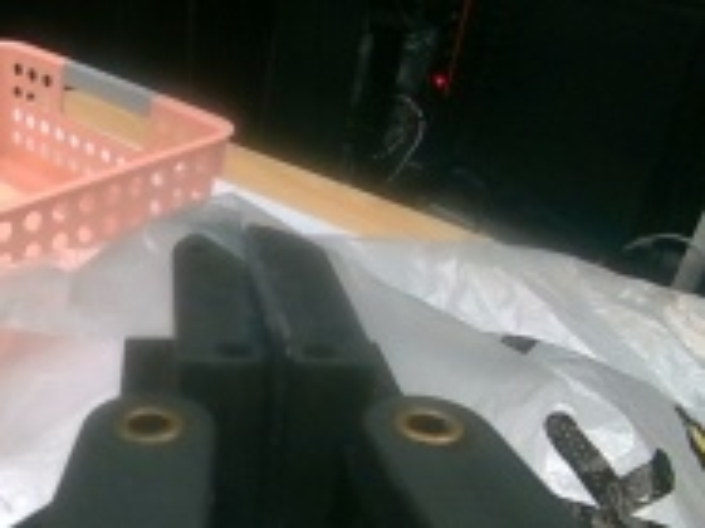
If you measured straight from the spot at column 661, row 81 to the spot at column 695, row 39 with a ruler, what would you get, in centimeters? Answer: Best guess: 9.6 cm.
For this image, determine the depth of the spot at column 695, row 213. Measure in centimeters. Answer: Roughly 181.4 cm.
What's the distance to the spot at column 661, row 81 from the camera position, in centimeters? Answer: 183.7 cm from the camera.
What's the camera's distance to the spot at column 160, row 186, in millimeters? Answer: Depth: 391 mm.
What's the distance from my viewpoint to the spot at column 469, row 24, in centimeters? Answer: It's roughly 214.3 cm from the lens.
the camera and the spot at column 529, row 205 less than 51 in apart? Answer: no
